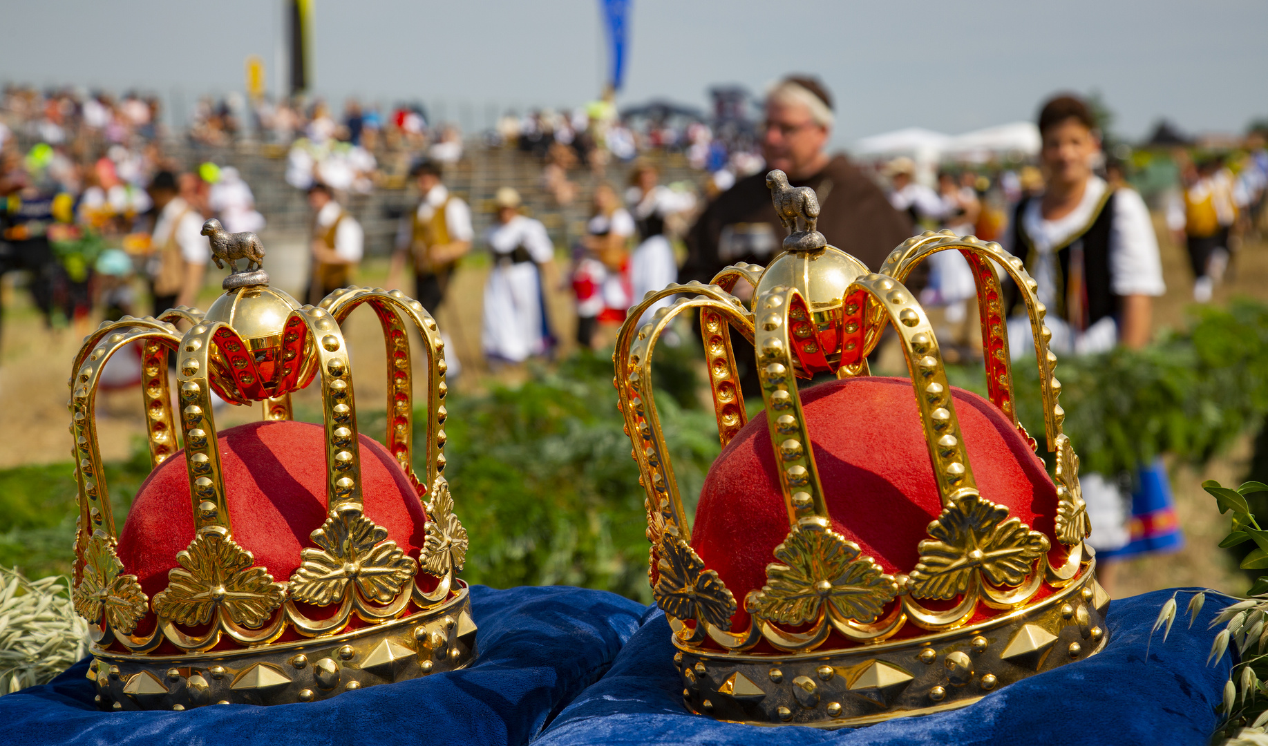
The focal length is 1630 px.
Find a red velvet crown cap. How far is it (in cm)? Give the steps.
Pixel: (861, 479)
Edges: (696, 514), (1029, 446)
Size in the image = sqrt((1029 - 696)^2 + (514 - 446)^2) = 340 px
Physical size: about 15.5 cm
Distance from the camera = focal length * physical size / size in the image = 1630 * 15.5 / 340 = 74.3 cm
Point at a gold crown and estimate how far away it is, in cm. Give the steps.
Pixel: (823, 574)
Edges: (770, 175), (929, 711)
Size in the image = sqrt((929 - 770)^2 + (711 - 175)^2) = 559 px
Physical size: about 25.0 cm
Distance from the camera = focal length * physical size / size in the image = 1630 * 25.0 / 559 = 72.9 cm
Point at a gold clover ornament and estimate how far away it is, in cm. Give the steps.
Pixel: (821, 580)
Edges: (750, 593), (897, 583)
Size in the image = sqrt((897 - 750)^2 + (593 - 583)^2) = 147 px
Physical size: about 6.5 cm
Distance from the camera = focal length * physical size / size in the image = 1630 * 6.5 / 147 = 72.1 cm
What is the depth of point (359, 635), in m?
0.793
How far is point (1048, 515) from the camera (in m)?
0.748
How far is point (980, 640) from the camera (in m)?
0.722
